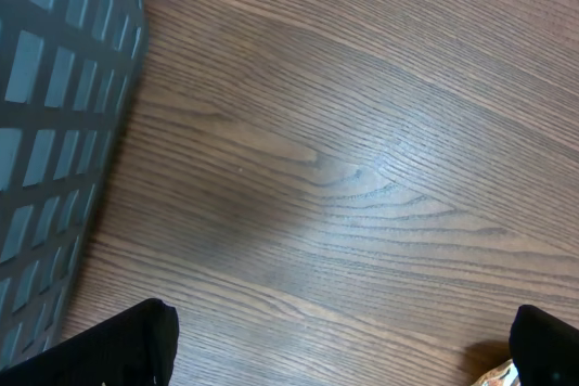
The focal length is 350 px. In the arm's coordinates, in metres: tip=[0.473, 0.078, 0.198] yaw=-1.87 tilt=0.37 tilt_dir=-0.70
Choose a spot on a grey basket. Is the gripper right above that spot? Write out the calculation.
Grey basket: at (68, 42)
Where the gripper would land: (302, 208)
Error right in the picture ≈ -0.105 m
Error up in the picture ≈ 0.091 m
Picture right, in the arm's axes = (cos(yaw), sin(yaw)) = (cos(-1.87), sin(-1.87)) = (-0.295, -0.956)
Picture up, in the arm's axes = (-sin(yaw), cos(yaw)) = (0.956, -0.295)
Move = error right × picture right + error up × picture up = -0.105 × (-0.295, -0.956) + 0.091 × (0.956, -0.295) = (0.118, 0.074) m
Target = tip + move = (0.473, 0.078) + (0.118, 0.074) = (0.591, 0.152) m
Length of the move = √(0.118² + 0.074²) = 0.139 m
Lined up (within 0.02 m)? 0.139 ≥ 0.02, so no
